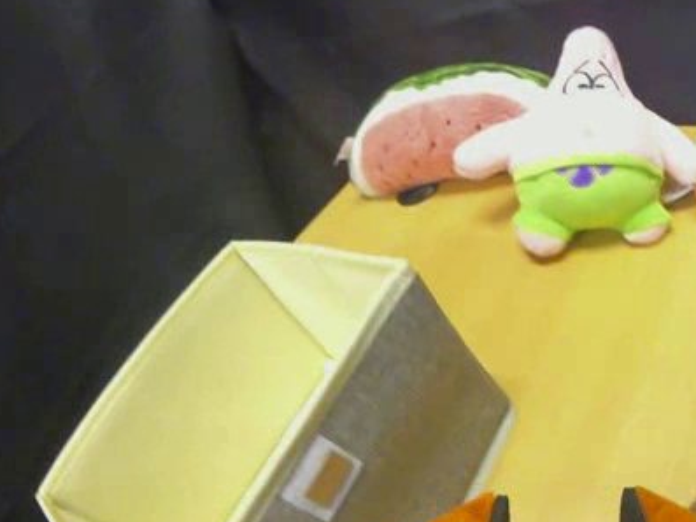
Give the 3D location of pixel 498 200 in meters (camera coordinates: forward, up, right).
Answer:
(0.609, 0.076, 0.162)

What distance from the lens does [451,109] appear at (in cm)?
58.4

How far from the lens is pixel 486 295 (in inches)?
19.87

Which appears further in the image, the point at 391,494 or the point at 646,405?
the point at 646,405

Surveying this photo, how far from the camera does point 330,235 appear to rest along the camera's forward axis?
730 mm

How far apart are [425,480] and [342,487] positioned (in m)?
0.074

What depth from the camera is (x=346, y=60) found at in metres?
0.879

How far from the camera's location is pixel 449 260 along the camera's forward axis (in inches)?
22.39

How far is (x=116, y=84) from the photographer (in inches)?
36.50

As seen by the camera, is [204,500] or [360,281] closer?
[360,281]

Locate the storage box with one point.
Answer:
(284, 431)

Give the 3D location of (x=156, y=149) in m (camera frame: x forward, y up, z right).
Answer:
(1.010, 0.224, -0.367)

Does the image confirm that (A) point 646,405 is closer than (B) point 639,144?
Yes

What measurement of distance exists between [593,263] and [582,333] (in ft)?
0.287

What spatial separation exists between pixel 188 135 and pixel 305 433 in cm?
91.9

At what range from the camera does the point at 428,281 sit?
0.559 metres

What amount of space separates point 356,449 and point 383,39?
70.2 centimetres

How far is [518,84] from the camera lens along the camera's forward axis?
0.557 metres
